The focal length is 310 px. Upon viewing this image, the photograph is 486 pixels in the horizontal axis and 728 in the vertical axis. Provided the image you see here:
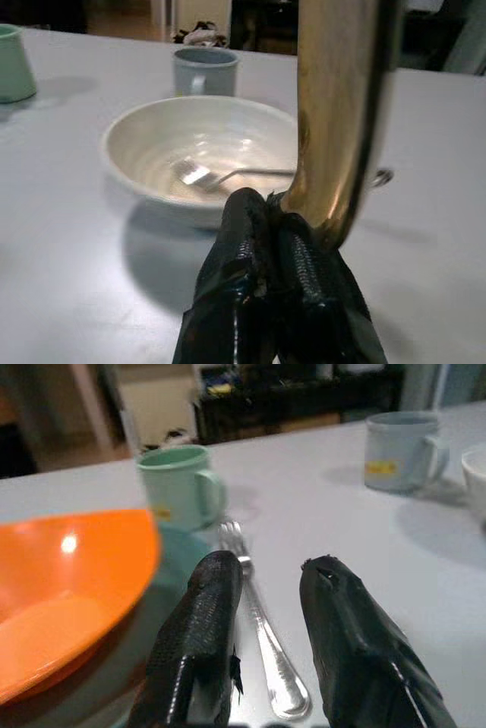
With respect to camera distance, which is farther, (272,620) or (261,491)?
(261,491)

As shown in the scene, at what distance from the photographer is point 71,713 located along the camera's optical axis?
0.157 meters

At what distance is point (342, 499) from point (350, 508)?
27 mm

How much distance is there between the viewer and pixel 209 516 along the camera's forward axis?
34.8 centimetres

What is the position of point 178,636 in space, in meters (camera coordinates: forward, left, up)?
(0.062, 0.013, -0.018)

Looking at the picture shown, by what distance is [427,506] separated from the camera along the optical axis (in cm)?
33.6

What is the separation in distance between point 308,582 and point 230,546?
8.39 inches

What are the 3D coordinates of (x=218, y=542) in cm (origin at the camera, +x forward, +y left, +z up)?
(30.9, 2.7, 0.5)

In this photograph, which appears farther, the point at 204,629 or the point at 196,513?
the point at 196,513

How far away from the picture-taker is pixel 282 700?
0.165m

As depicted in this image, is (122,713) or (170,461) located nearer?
(122,713)

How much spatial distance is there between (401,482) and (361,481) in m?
0.065

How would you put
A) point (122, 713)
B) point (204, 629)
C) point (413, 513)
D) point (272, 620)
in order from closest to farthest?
point (204, 629)
point (122, 713)
point (272, 620)
point (413, 513)

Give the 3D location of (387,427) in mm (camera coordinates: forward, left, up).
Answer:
(339, -157, 133)

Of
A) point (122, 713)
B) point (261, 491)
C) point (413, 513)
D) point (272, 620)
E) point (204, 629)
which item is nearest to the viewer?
point (204, 629)

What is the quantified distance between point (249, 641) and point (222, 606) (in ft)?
0.449

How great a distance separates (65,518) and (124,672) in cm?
14.2

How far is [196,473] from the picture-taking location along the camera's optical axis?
0.317 metres

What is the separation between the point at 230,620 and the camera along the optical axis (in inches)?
2.72

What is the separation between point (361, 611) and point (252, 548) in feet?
0.759

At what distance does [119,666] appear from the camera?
0.588 ft

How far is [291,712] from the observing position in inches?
6.23

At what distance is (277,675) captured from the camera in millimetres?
177
